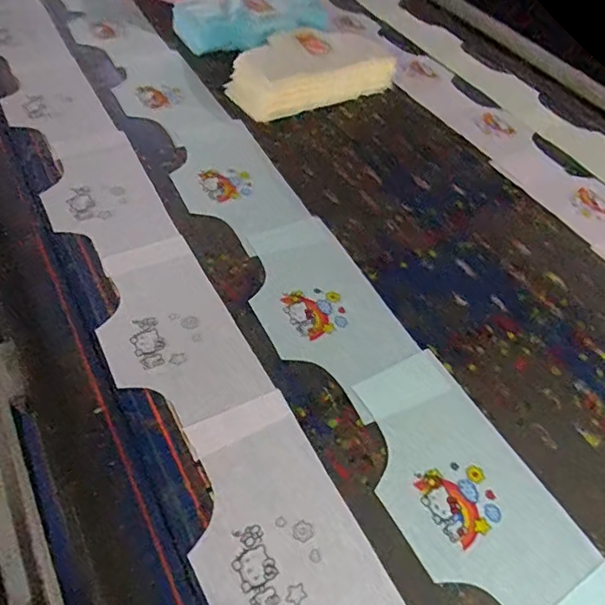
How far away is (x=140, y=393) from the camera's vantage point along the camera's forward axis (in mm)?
577

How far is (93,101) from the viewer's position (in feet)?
2.924

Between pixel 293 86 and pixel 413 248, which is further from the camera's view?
pixel 293 86

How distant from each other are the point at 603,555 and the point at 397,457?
218 millimetres

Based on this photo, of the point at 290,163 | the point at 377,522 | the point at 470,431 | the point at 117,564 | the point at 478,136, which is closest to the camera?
the point at 117,564

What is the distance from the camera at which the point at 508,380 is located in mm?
642

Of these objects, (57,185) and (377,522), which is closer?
(377,522)

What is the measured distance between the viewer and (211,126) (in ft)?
2.935

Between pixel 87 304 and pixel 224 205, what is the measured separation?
0.253 meters

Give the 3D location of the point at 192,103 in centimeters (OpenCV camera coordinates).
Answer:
(-19.6, -35.5, 93.8)

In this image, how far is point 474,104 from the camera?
1.086m

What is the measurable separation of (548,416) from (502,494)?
124 millimetres

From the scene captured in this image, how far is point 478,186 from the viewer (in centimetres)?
88.3

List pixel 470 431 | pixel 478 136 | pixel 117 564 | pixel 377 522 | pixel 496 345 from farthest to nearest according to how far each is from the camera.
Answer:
pixel 478 136, pixel 496 345, pixel 470 431, pixel 377 522, pixel 117 564

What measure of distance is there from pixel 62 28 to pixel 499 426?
1.038m

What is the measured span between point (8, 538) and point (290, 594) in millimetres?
256

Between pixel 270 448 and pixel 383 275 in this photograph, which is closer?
pixel 270 448

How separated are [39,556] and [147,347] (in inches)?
9.24

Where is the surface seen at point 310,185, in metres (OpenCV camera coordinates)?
(0.013, -0.186, 0.838)

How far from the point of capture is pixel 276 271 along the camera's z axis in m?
0.706

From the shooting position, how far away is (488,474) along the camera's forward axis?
560mm

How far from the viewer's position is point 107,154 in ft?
2.708

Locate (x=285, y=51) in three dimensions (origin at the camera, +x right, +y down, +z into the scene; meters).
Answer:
(-0.030, -0.452, 0.944)
